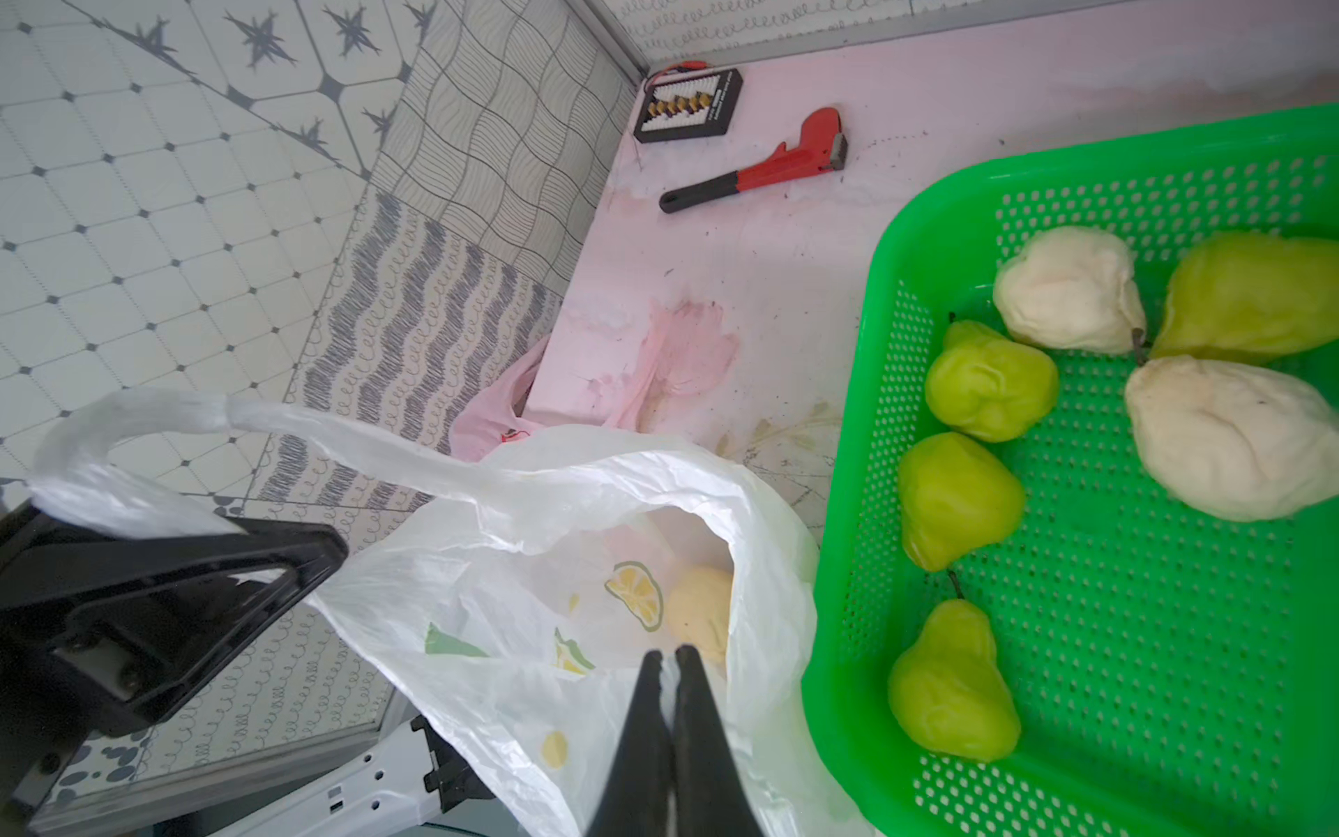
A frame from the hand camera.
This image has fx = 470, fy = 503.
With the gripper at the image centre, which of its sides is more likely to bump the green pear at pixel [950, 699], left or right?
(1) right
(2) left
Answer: 1
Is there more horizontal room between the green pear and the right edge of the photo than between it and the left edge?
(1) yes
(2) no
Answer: 2
